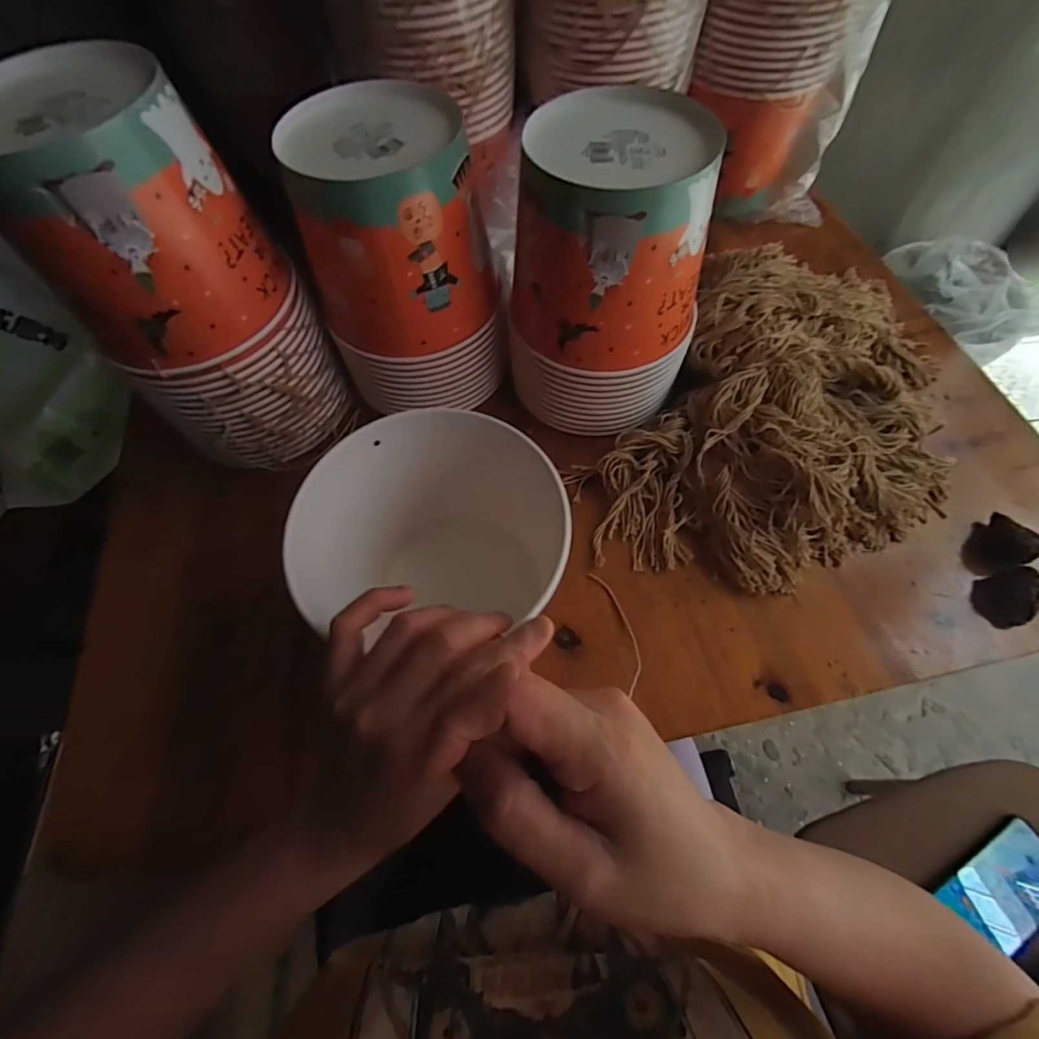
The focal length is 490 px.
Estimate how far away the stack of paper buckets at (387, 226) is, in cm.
40.9
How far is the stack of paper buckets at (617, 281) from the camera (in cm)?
40.0
